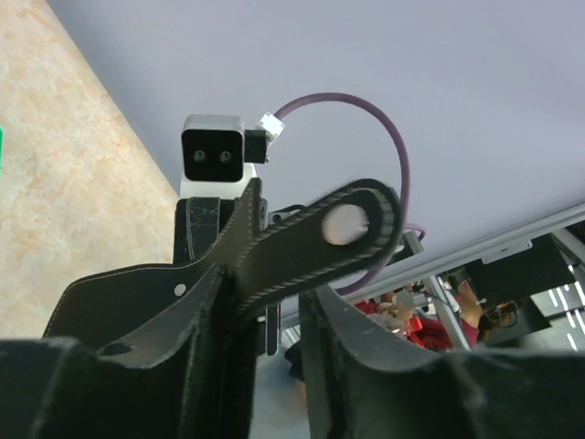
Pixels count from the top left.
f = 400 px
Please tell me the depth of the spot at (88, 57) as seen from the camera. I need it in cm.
~82.2 cm.

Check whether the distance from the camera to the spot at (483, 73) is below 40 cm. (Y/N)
N.

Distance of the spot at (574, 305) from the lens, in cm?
~435.1 cm.

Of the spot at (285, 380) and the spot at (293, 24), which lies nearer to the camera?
The spot at (293, 24).

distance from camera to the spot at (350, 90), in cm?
~80.8 cm.

